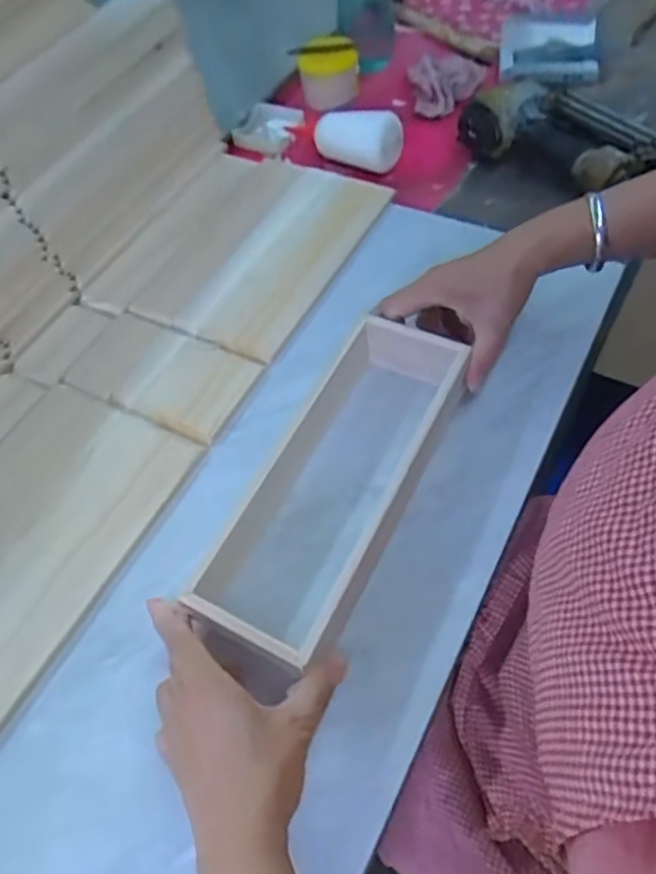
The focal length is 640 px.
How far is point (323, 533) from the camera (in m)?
0.454
